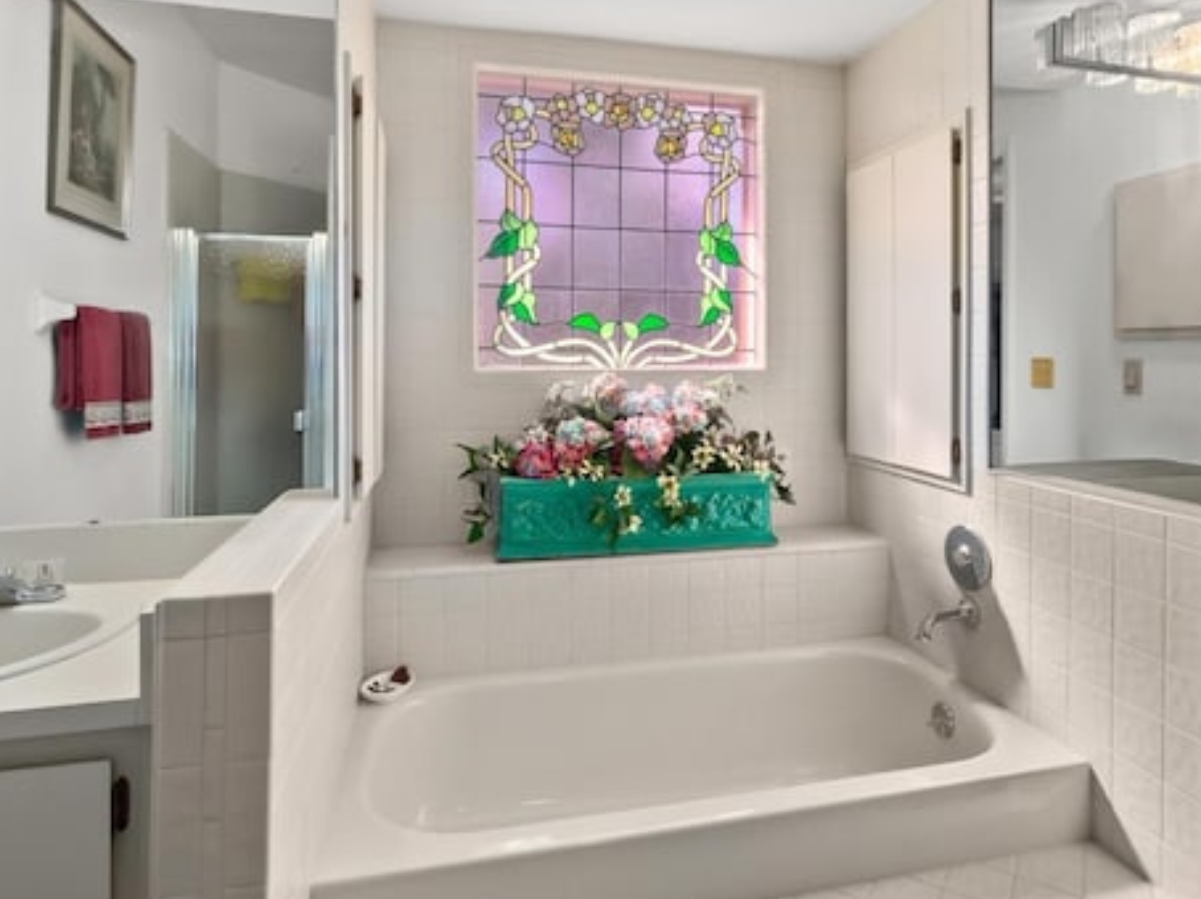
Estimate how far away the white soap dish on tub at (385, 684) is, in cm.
202.9
